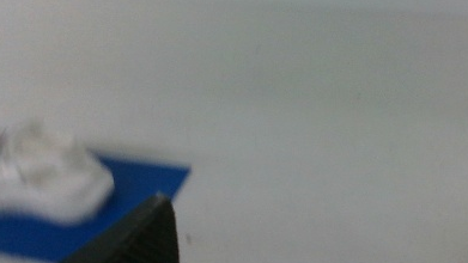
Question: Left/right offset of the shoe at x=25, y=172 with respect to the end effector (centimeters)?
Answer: left 19.7 cm

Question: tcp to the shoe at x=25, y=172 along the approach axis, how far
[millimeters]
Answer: 220 mm

